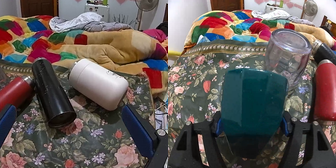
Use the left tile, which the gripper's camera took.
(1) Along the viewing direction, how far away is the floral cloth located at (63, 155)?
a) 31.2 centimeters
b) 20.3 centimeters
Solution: b) 20.3 centimeters
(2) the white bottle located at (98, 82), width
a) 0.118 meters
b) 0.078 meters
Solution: b) 0.078 meters
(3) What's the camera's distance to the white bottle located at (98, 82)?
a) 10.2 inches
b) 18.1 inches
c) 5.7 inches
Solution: a) 10.2 inches
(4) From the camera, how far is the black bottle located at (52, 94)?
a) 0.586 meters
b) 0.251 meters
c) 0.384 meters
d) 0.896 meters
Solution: b) 0.251 meters
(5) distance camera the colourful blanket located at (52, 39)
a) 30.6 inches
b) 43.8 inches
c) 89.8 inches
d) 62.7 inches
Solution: a) 30.6 inches
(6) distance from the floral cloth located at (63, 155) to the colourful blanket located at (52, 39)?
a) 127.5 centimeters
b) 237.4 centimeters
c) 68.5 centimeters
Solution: c) 68.5 centimeters
